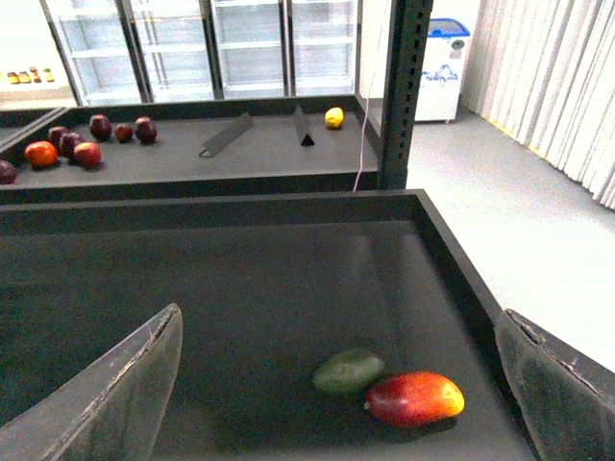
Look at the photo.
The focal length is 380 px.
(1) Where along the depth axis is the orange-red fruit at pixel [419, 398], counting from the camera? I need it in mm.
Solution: 462 millimeters
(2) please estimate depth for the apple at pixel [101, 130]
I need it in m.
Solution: 1.383 meters
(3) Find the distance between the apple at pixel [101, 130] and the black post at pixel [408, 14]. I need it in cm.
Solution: 116.7 centimeters
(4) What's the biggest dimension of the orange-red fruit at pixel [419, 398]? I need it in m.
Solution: 0.118 meters
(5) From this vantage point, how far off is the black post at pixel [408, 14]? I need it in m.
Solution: 0.684 meters
